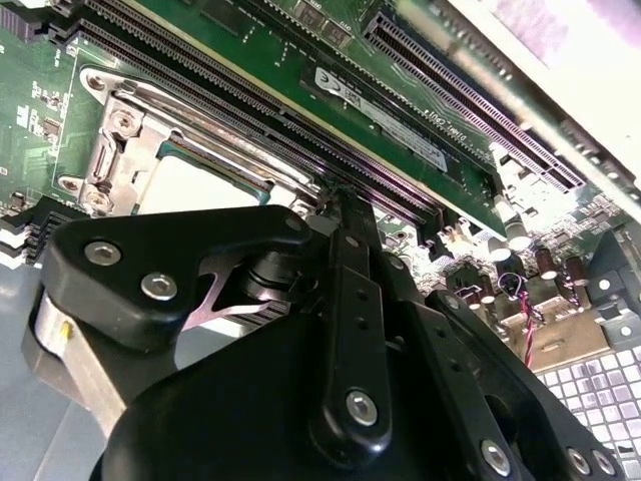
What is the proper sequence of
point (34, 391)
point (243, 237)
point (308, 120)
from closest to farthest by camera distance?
point (243, 237)
point (308, 120)
point (34, 391)

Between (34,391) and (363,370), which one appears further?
(34,391)

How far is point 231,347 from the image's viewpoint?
0.07 metres

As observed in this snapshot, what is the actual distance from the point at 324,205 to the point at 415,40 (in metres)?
0.07

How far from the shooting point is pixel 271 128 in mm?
133

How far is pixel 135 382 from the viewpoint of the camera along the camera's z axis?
0.224 ft

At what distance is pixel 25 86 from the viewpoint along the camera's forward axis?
0.13m

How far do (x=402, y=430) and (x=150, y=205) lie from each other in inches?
5.06

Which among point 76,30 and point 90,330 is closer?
point 90,330

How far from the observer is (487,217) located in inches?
4.78

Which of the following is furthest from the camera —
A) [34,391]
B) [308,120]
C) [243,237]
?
[34,391]

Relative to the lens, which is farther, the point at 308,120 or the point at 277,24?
the point at 308,120

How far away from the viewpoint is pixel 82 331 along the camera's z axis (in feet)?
0.23

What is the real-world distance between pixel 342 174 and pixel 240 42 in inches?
2.70

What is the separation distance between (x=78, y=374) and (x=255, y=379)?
3.5cm

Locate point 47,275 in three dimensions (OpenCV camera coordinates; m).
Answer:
(-0.050, 0.007, 0.073)

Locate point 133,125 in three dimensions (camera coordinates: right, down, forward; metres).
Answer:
(-0.062, -0.037, 0.132)

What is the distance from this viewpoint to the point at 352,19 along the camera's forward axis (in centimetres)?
10.8

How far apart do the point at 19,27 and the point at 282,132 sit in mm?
74

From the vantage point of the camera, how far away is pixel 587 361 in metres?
0.17

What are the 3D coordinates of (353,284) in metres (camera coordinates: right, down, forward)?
(0.008, 0.011, 0.096)

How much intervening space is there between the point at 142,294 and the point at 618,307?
0.18 meters

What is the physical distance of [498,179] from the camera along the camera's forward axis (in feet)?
0.45
